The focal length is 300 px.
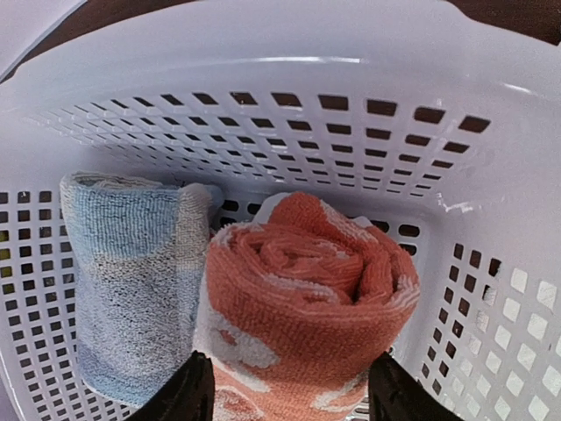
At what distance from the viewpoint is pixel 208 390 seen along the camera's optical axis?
8.0 cm

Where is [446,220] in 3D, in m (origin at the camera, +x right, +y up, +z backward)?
(0.082, -0.006, -0.136)

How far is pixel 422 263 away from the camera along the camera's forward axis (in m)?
0.144

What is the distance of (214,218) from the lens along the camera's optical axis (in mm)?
164

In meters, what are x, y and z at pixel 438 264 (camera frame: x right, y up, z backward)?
(0.081, -0.029, -0.141)

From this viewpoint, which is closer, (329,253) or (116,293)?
(329,253)

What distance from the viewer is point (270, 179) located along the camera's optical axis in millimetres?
145

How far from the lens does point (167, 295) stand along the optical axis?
136 millimetres

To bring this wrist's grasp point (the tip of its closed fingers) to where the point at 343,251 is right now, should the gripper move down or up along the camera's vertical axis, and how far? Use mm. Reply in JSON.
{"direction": "up", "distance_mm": 40}

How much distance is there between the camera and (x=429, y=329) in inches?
5.65

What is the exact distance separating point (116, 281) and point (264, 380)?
0.084 meters

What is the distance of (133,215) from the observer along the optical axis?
119 millimetres

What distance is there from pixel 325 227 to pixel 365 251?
1.7 centimetres

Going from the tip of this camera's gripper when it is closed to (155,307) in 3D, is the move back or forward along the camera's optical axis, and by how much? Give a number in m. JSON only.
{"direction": "forward", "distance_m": 0.041}

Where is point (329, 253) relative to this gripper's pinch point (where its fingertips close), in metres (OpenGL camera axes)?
(0.013, 0.040, -0.004)

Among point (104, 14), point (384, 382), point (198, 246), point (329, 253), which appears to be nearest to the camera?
point (384, 382)

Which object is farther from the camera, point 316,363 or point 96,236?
point 96,236

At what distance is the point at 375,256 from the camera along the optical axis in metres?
0.096

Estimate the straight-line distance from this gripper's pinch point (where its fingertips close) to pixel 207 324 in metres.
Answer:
0.032

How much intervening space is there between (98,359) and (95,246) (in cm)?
7.5

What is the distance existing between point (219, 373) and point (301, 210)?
68 millimetres

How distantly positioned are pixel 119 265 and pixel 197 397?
0.077m

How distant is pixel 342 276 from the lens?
9.1cm

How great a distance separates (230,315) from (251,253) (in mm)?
21

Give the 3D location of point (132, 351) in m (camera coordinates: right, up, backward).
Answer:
(-0.081, -0.076, -0.132)

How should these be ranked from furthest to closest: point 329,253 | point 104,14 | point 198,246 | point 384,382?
point 104,14 → point 198,246 → point 329,253 → point 384,382

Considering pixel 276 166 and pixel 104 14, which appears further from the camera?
pixel 104 14
